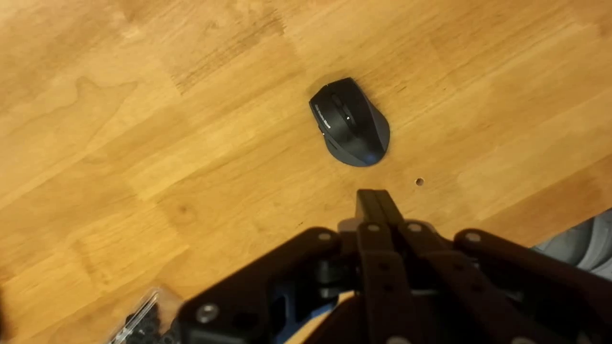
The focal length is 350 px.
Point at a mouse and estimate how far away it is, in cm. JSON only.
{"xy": [351, 125], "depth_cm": 36.9}
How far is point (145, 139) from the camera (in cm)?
39.6
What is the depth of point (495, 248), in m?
0.114
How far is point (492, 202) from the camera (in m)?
0.431
